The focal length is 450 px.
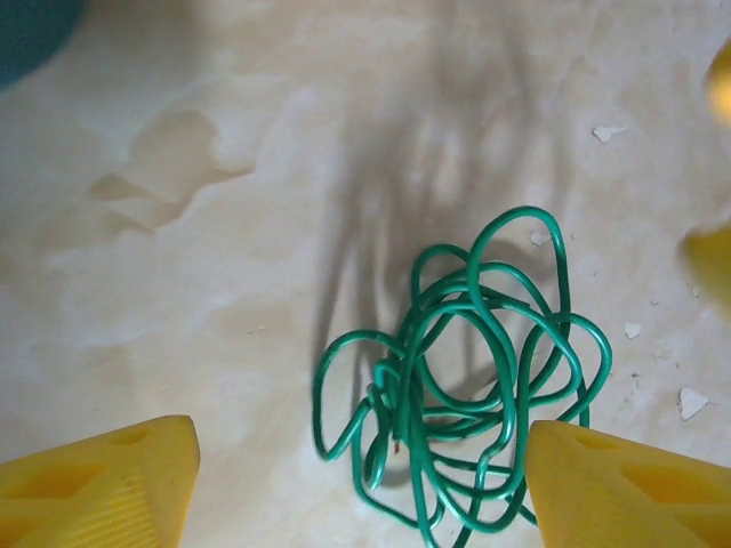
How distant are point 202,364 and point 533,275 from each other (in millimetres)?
118

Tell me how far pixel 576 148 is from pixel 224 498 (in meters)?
0.17

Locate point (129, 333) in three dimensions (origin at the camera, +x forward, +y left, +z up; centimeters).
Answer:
(12.7, 6.5, -1.6)

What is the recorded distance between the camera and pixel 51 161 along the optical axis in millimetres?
123

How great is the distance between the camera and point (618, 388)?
0.568 feet

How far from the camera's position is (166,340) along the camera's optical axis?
5.10 inches

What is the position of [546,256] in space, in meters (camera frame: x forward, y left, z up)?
(0.166, -0.070, 0.008)

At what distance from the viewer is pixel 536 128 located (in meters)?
0.17

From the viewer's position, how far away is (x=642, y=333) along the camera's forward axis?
0.18m

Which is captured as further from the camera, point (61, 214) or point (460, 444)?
point (460, 444)

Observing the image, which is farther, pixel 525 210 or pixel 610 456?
pixel 525 210

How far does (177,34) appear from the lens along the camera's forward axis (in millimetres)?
132

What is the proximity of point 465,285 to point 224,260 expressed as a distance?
7.4 centimetres

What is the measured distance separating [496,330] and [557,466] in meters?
0.04

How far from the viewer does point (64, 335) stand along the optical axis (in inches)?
4.82

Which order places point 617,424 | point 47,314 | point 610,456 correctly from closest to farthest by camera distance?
point 610,456 → point 47,314 → point 617,424

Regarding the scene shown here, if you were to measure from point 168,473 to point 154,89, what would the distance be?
0.348 ft

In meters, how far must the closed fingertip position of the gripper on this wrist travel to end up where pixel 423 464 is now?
0.04

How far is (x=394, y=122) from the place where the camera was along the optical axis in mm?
151

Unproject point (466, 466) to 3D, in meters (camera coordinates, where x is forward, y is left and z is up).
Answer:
(0.151, -0.037, -0.064)

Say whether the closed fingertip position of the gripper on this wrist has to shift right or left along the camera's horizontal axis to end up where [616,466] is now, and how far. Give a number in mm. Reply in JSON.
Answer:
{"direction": "right", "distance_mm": 40}

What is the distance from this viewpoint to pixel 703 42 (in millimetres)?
189

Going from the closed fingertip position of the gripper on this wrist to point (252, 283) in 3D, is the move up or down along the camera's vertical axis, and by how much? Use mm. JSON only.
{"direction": "up", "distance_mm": 32}

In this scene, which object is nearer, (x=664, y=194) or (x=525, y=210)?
(x=525, y=210)

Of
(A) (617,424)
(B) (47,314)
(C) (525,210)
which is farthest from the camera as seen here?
(A) (617,424)

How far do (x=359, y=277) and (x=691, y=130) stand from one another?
0.16 meters

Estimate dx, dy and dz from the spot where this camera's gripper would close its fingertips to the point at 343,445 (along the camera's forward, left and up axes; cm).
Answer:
(4.6, 0.5, -1.8)
